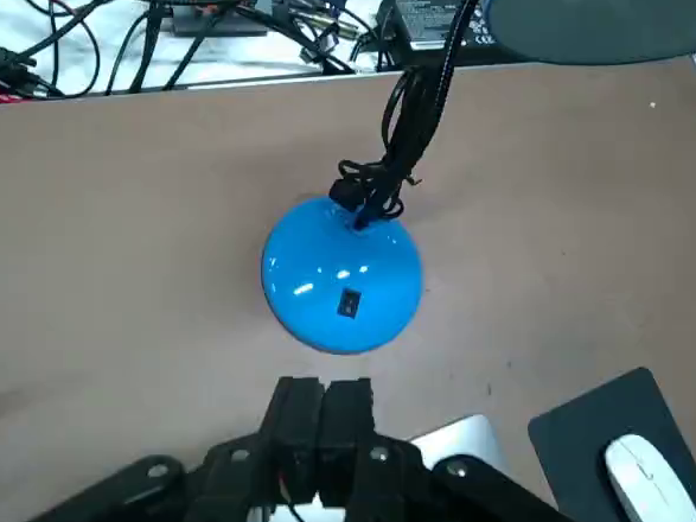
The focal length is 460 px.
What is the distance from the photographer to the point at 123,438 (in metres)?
0.310

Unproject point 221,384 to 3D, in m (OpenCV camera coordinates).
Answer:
(-0.093, 0.091, 0.338)

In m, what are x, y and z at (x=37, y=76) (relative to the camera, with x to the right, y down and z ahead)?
(-0.253, -0.150, 0.373)

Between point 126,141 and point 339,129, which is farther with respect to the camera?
point 339,129

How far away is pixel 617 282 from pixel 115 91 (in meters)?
0.525

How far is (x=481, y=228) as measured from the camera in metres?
0.455

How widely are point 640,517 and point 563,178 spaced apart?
33.5cm

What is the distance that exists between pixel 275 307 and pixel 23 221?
0.196 meters

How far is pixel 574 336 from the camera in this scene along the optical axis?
0.443m

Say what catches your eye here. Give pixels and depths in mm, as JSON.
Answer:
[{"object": "blue lamp", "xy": [340, 275], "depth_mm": 388}]

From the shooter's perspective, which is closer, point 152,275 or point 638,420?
point 152,275

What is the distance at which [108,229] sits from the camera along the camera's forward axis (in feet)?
1.159

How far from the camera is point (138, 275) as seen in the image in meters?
0.348

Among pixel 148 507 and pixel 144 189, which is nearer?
pixel 148 507

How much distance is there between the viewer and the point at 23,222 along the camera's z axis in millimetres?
338

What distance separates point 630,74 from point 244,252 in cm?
57.9

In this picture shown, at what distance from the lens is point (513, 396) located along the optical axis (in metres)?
0.403

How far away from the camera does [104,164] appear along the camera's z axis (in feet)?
1.210
